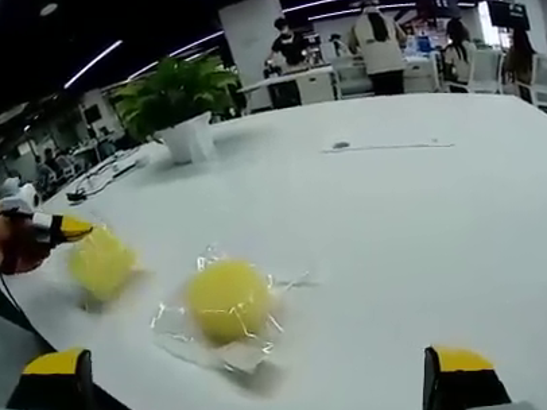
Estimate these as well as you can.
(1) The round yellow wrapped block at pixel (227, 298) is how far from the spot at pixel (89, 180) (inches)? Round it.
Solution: 54in.
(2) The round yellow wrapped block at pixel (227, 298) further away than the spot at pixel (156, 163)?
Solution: Nope.
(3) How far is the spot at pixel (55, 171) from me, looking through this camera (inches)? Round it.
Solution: 175in.
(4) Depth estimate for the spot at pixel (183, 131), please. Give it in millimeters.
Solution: 753mm.
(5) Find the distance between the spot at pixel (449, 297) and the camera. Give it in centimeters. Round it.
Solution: 21cm.
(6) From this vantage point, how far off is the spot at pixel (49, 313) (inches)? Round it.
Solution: 14in.
